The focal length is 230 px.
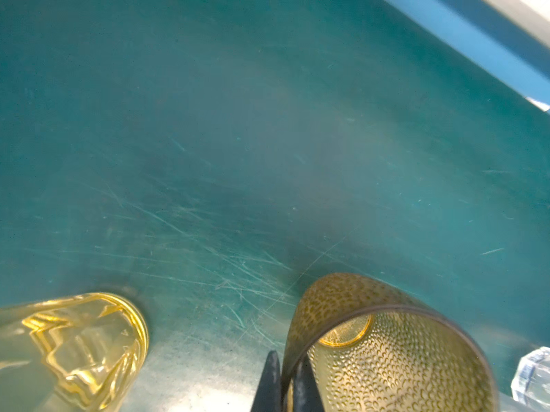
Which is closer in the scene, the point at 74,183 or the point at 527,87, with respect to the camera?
the point at 74,183

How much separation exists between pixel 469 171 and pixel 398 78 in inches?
3.72

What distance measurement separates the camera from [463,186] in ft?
0.62

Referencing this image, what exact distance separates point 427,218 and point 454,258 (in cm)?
4.0

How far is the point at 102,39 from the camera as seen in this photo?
6.29 inches

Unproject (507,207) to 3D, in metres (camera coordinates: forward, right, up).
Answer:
(0.195, 0.204, -0.001)

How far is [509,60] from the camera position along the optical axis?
0.634 ft

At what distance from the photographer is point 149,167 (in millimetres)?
155

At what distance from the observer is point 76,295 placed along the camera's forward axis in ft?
0.46

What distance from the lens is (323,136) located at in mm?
176

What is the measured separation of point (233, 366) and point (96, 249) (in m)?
0.11

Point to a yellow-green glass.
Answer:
(75, 342)

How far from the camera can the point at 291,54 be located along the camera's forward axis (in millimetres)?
179

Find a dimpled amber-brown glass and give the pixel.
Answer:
[390,352]

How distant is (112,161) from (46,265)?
6.9cm

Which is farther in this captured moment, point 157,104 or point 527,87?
point 527,87

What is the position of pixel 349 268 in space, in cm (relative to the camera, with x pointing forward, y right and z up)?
(16.8, 5.6, -4.4)

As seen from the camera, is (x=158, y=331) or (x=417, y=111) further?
(x=417, y=111)

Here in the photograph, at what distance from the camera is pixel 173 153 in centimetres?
15.8
